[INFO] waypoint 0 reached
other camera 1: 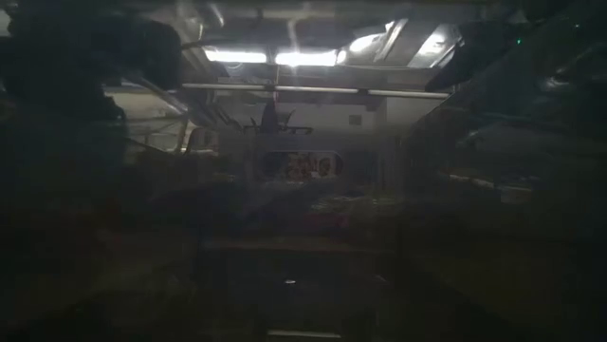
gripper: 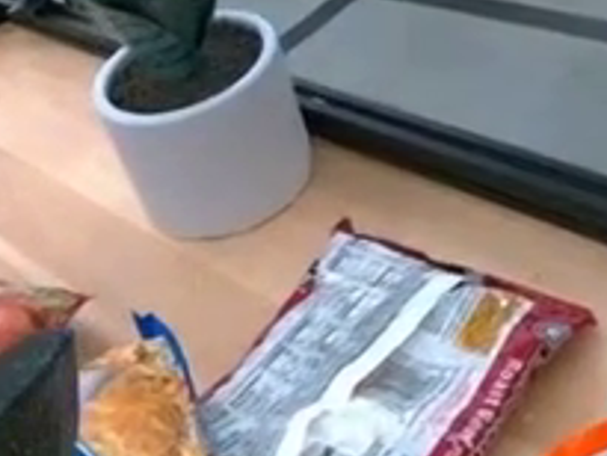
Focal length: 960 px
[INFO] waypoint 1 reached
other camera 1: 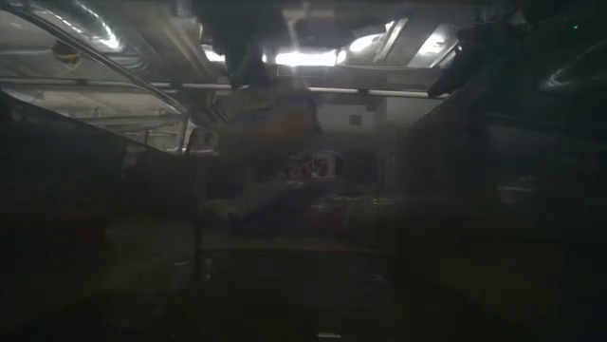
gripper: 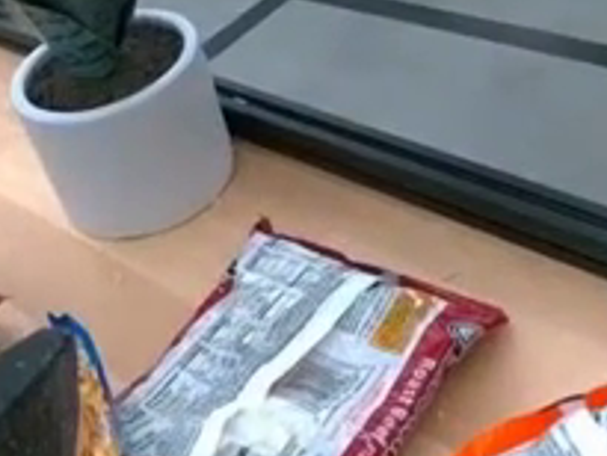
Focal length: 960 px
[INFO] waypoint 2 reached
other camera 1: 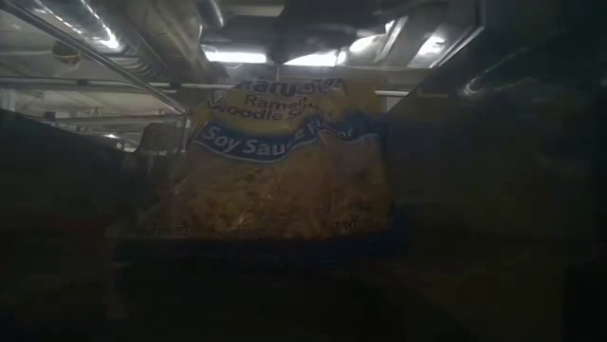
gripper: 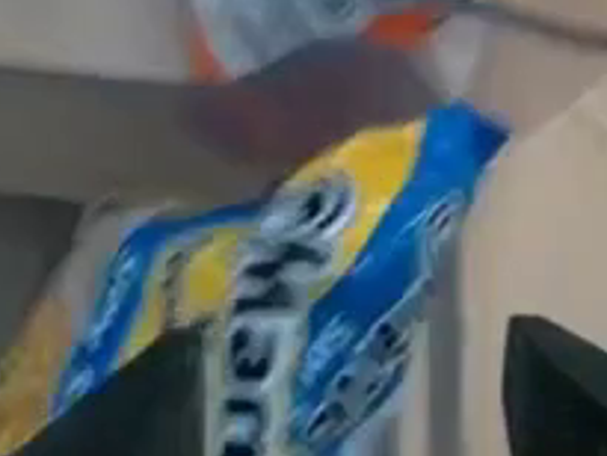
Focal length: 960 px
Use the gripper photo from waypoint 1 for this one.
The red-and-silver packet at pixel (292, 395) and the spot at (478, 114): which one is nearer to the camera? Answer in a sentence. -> Checking the red-and-silver packet at pixel (292, 395) against the spot at (478, 114), the one with less depth is the red-and-silver packet at pixel (292, 395).
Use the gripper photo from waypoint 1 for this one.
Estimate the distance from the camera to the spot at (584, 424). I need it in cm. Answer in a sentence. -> The spot at (584, 424) has a depth from the camera of 29.8 centimeters.
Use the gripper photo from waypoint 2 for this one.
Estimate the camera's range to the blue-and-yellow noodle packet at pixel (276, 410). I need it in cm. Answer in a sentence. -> Along the camera's viewing axis, the blue-and-yellow noodle packet at pixel (276, 410) is 13.5 centimeters out.
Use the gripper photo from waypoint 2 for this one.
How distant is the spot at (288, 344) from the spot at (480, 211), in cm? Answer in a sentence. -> The estimated distance from the spot at (288, 344) to the spot at (480, 211) is 13.9 centimeters.
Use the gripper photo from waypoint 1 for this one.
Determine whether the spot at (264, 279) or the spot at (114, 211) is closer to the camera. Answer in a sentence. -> Checking the spot at (264, 279) against the spot at (114, 211), the one with less depth is the spot at (264, 279).
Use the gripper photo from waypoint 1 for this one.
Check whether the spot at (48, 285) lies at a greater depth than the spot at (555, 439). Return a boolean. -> True
